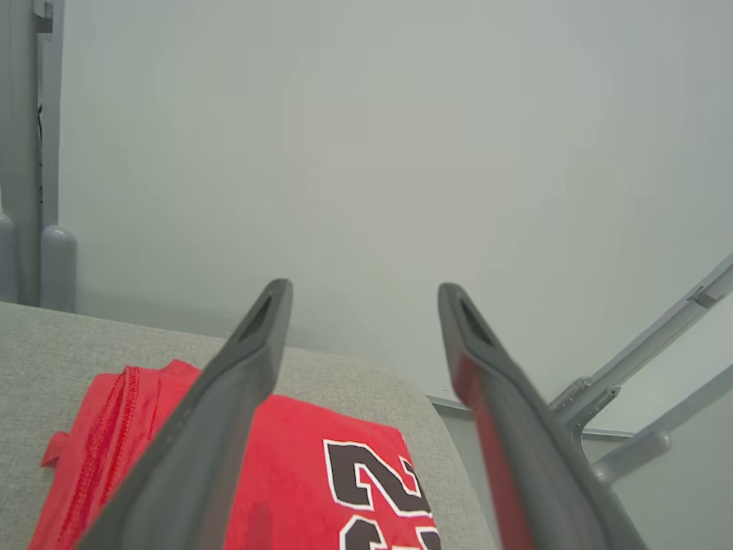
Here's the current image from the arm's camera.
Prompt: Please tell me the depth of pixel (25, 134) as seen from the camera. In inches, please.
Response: 15.6in

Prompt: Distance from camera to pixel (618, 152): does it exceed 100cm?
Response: No

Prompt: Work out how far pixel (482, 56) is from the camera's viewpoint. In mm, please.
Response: 409mm

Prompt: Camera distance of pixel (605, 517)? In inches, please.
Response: 2.0in

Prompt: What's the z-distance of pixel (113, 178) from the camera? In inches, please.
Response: 17.1in

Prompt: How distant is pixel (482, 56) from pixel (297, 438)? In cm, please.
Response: 42.6cm

